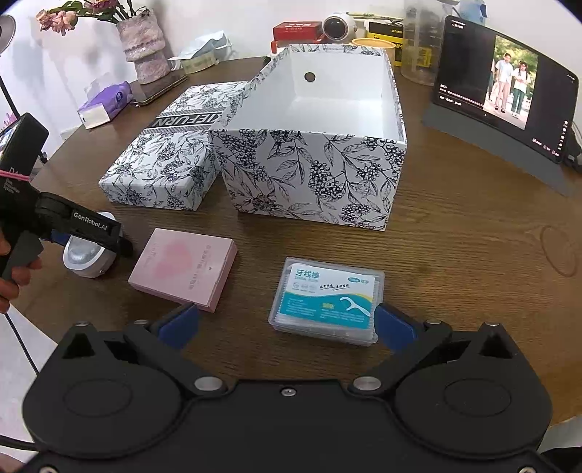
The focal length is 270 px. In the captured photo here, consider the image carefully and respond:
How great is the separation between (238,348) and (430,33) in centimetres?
61.1

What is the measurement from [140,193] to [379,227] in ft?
0.893

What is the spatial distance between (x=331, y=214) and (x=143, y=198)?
0.734 feet

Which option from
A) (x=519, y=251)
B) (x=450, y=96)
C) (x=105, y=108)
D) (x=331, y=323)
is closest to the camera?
(x=331, y=323)

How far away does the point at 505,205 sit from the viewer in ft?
0.835

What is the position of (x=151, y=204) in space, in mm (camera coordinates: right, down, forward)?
(-164, -43, 303)

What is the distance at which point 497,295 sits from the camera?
0.196 m

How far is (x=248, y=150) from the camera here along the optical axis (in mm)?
211

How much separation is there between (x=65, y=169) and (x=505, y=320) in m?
0.771

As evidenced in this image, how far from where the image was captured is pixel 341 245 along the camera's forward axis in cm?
24.9

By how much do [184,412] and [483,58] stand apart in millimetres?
573

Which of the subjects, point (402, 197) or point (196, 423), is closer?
point (196, 423)

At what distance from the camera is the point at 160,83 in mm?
608

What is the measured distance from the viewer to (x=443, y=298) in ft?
0.672

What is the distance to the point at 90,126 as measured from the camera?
52.2 centimetres

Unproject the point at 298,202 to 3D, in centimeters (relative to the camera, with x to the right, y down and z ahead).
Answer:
(1.1, -3.4, 24.8)

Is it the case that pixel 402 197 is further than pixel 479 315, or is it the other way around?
pixel 402 197

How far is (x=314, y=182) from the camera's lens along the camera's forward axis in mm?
222

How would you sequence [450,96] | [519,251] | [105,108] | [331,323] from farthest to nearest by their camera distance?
1. [105,108]
2. [450,96]
3. [519,251]
4. [331,323]

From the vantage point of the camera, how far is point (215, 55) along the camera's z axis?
62.2 cm

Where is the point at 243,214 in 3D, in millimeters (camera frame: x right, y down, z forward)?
(-45, -27, 284)

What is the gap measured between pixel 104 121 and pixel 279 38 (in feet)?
1.545

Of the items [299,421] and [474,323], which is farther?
[474,323]
